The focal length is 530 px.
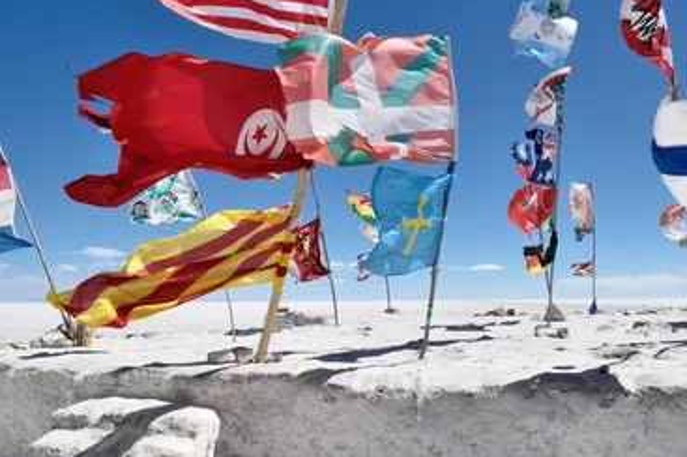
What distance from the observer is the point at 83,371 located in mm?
4786

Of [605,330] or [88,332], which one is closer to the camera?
[88,332]

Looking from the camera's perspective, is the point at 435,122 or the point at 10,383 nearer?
the point at 435,122

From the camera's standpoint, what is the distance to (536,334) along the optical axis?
9.21m

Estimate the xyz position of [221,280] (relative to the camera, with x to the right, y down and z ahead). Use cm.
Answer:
(-96, 40, 419)

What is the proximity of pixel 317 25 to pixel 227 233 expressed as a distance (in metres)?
1.92

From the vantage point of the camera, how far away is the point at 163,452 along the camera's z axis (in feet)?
11.2

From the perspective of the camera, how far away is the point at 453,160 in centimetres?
419

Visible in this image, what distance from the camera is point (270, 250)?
4270 millimetres

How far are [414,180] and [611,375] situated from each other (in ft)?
7.51

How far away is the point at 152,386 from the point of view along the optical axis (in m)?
4.45

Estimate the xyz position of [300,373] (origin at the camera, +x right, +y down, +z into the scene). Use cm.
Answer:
(-33, 111, 406)

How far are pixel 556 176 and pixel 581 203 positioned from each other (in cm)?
858

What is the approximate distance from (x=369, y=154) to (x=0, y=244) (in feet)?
17.8

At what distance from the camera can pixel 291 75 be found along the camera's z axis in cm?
372

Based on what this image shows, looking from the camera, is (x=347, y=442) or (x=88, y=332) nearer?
(x=347, y=442)

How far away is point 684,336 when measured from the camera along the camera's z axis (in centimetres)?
809

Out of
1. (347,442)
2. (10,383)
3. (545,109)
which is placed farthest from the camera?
(545,109)

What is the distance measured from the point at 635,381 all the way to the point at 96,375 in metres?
4.31

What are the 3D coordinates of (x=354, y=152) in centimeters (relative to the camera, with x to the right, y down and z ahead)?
(8, -55, 378)

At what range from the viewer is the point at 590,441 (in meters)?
3.39

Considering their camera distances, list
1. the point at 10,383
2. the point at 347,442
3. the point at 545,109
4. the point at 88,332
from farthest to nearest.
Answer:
the point at 545,109 → the point at 88,332 → the point at 10,383 → the point at 347,442

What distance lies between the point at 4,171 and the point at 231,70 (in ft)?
14.6
